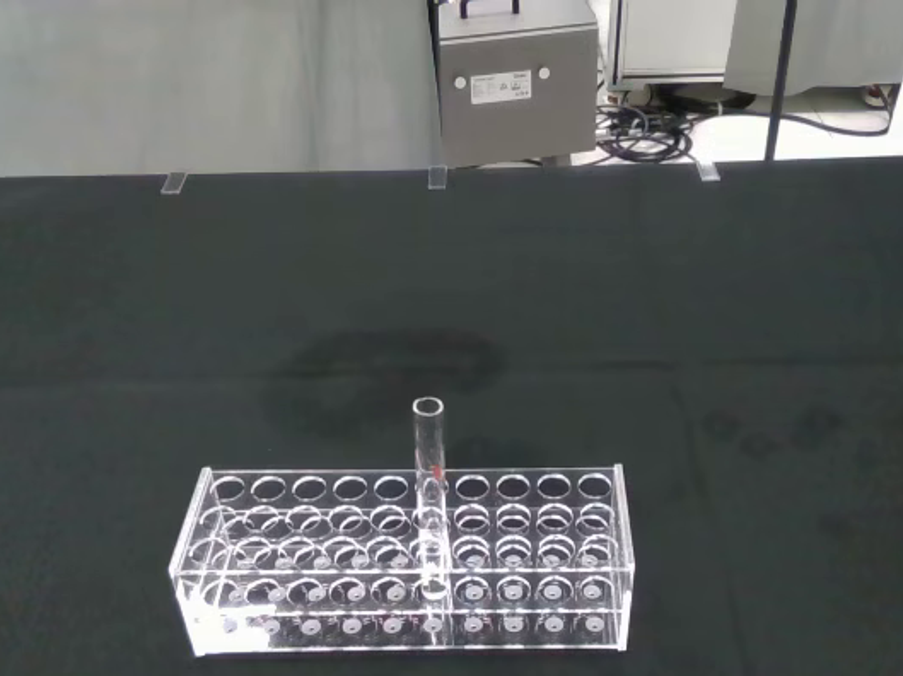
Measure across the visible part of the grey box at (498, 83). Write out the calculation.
Real size ~ 30.2 cm
Edge pixels: (439, 83), (594, 83)
Size in pixels = 594 - 439 = 155 px
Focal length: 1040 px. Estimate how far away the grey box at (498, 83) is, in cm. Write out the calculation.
Distance = focal length * real size / size in pixels = 1040 * 30.2 / 155 = 202.6 cm
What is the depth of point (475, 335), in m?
0.842
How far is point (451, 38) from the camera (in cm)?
184.4
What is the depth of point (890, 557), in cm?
66.3
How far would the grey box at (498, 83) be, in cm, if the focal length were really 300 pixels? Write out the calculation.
Distance = focal length * real size / size in pixels = 300 * 30.2 / 155 = 58.5 cm
